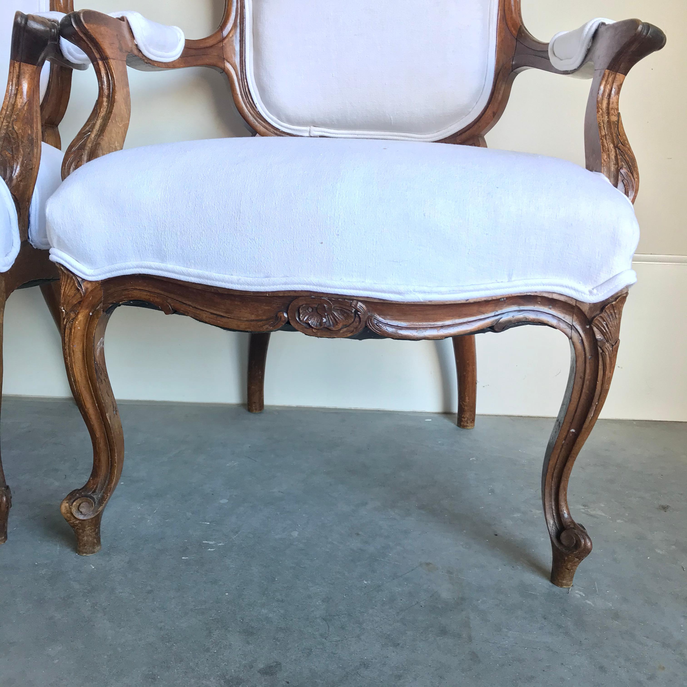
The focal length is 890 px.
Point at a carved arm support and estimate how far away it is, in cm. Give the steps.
Position in the image: (603, 92)
Edges: (596, 30), (632, 200)
Span in the image = sqrt((632 - 596)^2 + (200 - 30)^2) = 174 px
True span: about 18.6 cm
Distance from the camera = focal length * true span / span in the image = 890 * 18.6 / 174 = 95.1 cm
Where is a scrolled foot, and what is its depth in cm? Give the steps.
Position in the image: (83, 522)
Edges: (75, 494), (93, 553)
Span in the image = sqrt((93 - 75)^2 + (553 - 494)^2) = 62 px
True span: about 7.1 cm
Distance from the camera = focal length * true span / span in the image = 890 * 7.1 / 62 = 101.9 cm
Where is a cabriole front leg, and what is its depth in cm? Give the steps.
Position in the image: (576, 432)
Edges: (553, 582), (607, 304)
Span in the image = sqrt((607 - 553)^2 + (582 - 304)^2) = 283 px
True span: about 30.5 cm
Distance from the camera = focal length * true span / span in the image = 890 * 30.5 / 283 = 95.9 cm
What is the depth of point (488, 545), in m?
1.080
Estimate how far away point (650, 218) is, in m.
1.463
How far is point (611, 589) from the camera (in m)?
1.004
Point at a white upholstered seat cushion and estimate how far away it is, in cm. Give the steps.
Position in the image: (348, 220)
Edges: (47, 207), (637, 232)
Span in the image = sqrt((637 - 47)^2 + (232 - 207)^2) = 591 px
True span: about 58.4 cm
Distance from the camera = focal length * true span / span in the image = 890 * 58.4 / 591 = 87.9 cm
